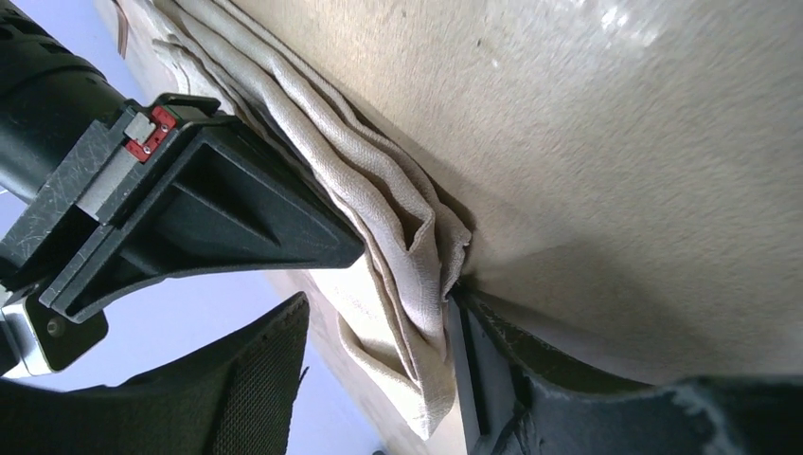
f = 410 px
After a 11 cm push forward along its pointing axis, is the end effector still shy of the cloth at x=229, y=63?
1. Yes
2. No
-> 2.
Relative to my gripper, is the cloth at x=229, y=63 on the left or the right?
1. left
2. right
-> 1.
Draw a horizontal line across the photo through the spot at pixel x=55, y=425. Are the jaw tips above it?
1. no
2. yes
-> 2.
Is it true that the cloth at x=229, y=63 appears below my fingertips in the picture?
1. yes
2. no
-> 2.
